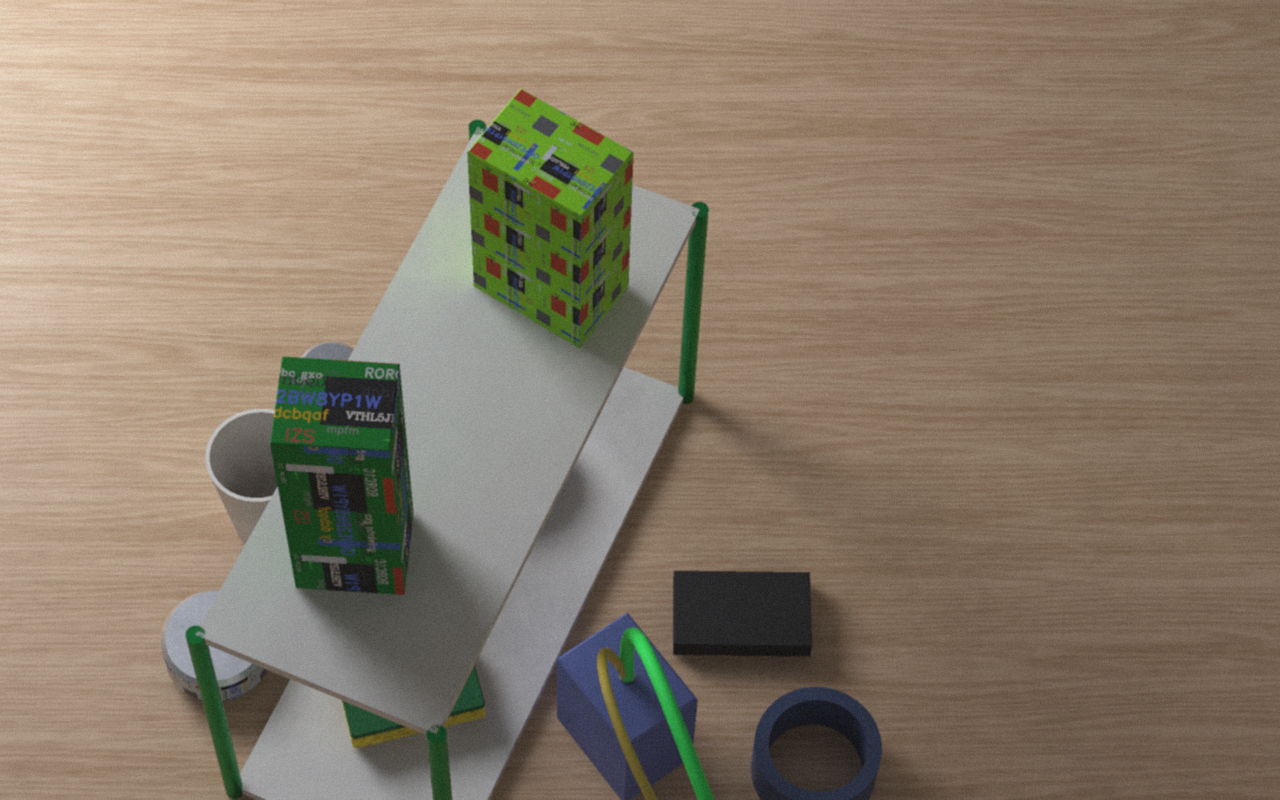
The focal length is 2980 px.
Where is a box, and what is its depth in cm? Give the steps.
Pixel: (742, 613)
Edges: (673, 612), (810, 614)
Size in pixels = √((810 − 673)² + (614 − 612)²) = 137 px
Real size ≈ 10.9 cm
Distance from the camera = focal length × real size / size in pixels = 2980 × 10.9 / 137 = 237.1 cm
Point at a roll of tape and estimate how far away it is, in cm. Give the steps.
Pixel: (821, 713)
Edges: (754, 743), (881, 743)
Size in pixels = 881 − 754 = 127 px
Real size ≈ 9.7 cm
Distance from the camera = focal length × real size / size in pixels = 2980 × 9.7 / 127 = 227.6 cm
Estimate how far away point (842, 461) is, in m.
2.46
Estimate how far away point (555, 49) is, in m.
2.66
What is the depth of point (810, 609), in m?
2.37
